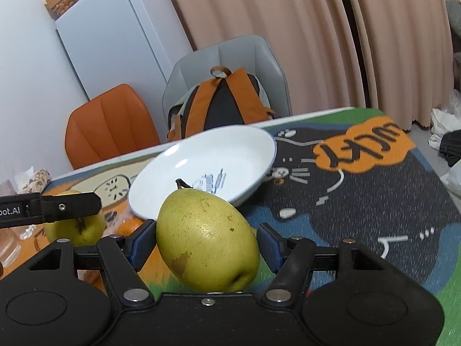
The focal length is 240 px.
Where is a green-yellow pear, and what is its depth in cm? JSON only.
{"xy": [207, 243], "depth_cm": 10.9}
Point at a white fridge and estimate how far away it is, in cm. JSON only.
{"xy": [124, 34], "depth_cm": 98.1}
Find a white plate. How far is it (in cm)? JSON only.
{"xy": [227, 162], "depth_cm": 35.6}
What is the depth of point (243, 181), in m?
0.303
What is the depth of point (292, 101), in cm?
142.8
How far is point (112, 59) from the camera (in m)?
1.056
